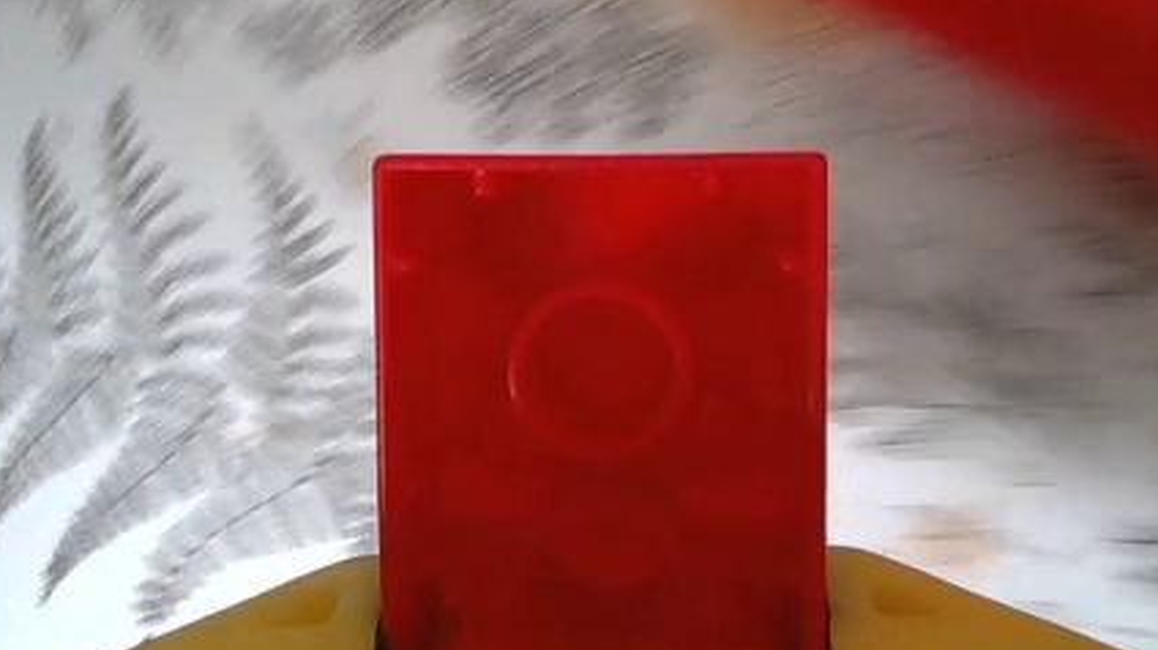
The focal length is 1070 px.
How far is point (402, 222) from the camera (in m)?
0.074
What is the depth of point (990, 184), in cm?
19.0
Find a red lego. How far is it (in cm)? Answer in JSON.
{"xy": [604, 326], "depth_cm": 7.2}
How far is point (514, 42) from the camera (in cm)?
20.7
